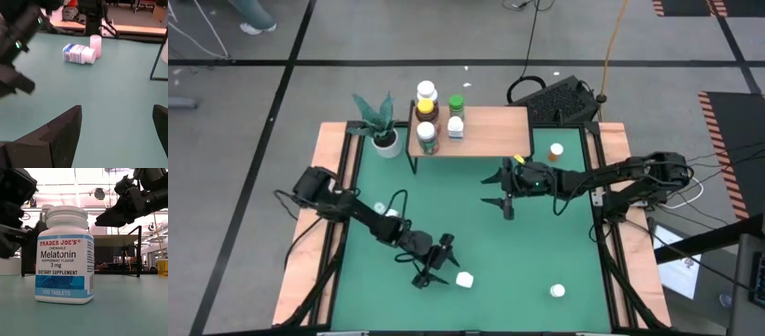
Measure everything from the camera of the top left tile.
> Does the TCP fall short of the white-and-blue bottle at column 78, row 53 after 10 cm along its heading? (yes/no)
Yes.
> teleop check: sideways distance from claw to the white-and-blue bottle at column 78, row 53? In centimeters, please.
Left by 7.3 cm.
